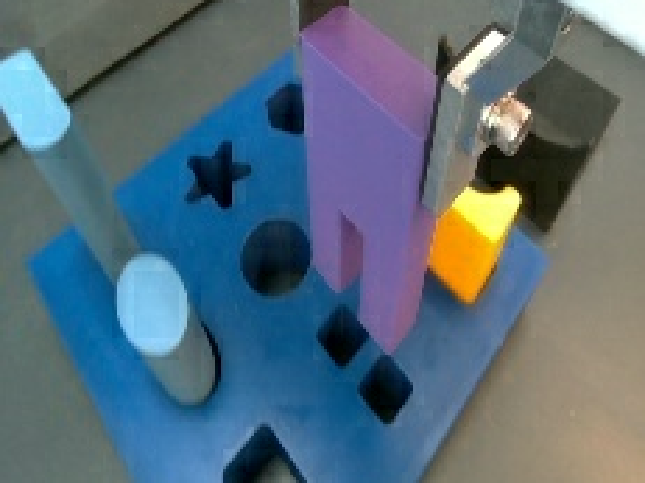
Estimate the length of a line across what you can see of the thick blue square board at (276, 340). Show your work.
Physical size ≈ 19.8 cm
Opposite edges: (138, 236), (432, 458)
Size in the image = sqrt((432 - 138)^2 + (458 - 236)^2) = 368 px
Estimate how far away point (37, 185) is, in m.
0.35
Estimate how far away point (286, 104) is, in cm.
35.2
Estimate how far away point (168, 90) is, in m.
0.40
